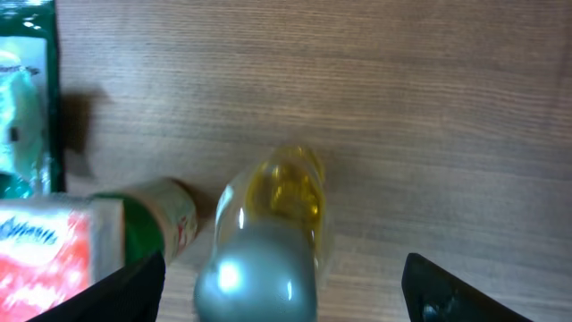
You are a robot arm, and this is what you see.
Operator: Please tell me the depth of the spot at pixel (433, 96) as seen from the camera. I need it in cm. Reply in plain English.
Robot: The spot at pixel (433, 96) lies at roughly 21 cm from the camera.
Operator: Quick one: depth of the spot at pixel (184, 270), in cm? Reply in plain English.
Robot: The spot at pixel (184, 270) lies at roughly 25 cm from the camera.
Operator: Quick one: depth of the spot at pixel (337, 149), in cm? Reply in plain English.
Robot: Measured from the camera, the spot at pixel (337, 149) is 22 cm away.
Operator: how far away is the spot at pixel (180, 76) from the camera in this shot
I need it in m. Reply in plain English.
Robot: Measured from the camera, the spot at pixel (180, 76) is 0.23 m away.
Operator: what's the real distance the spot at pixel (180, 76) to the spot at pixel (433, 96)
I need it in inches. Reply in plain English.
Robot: The real-world distance between the spot at pixel (180, 76) and the spot at pixel (433, 96) is approximately 8 in.
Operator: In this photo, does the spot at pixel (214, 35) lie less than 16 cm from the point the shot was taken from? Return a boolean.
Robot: false
